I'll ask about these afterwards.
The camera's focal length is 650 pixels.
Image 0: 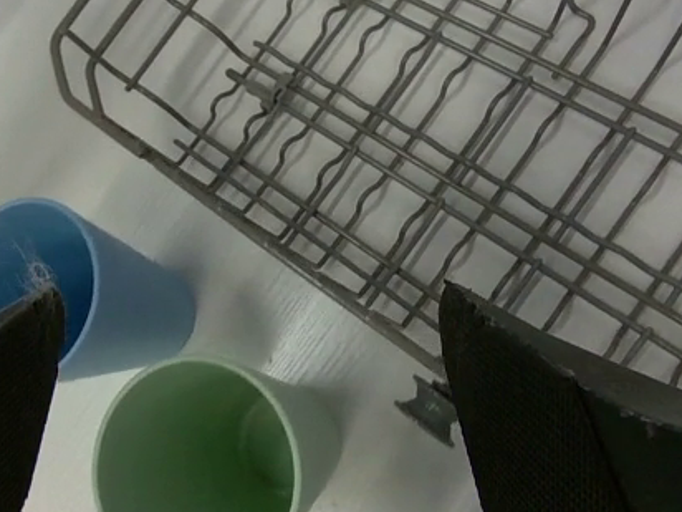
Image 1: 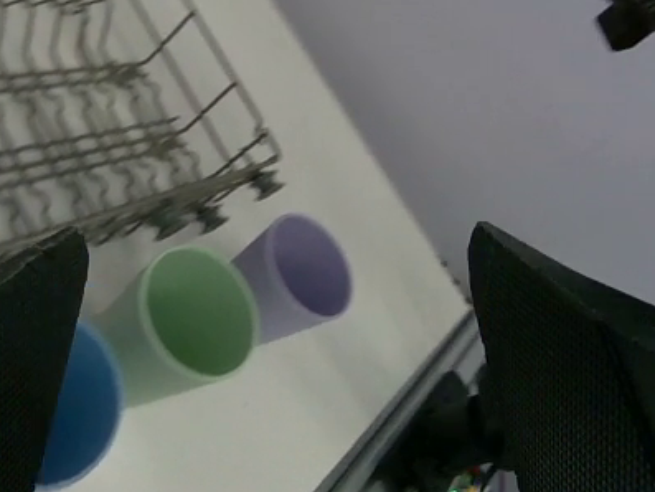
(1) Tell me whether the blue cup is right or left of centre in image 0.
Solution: left
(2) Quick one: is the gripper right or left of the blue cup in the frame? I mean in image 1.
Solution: right
